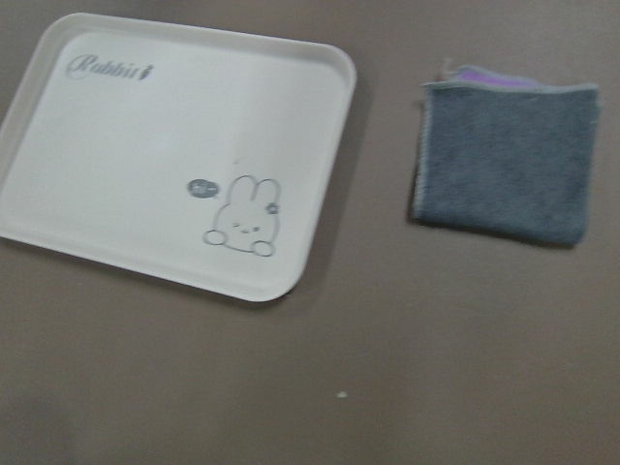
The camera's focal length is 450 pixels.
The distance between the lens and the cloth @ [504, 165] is 33.6 cm.
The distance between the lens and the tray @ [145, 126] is 39.9 cm.
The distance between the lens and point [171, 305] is 35.7 cm.
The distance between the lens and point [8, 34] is 44.9 cm.
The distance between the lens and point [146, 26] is 41.7 cm.
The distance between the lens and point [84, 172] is 39.6 cm.
